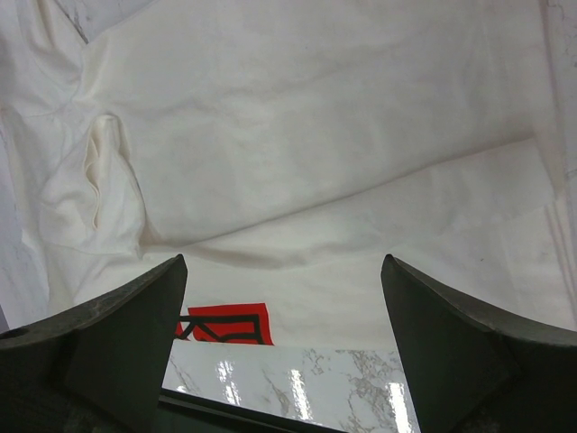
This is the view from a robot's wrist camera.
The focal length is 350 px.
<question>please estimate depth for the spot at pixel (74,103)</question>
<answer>401 mm</answer>
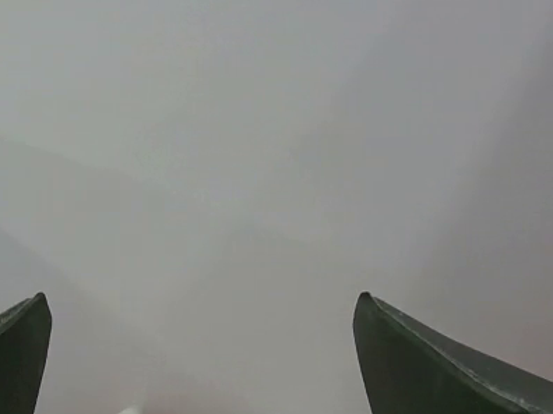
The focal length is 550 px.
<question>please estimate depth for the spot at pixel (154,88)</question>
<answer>552 mm</answer>
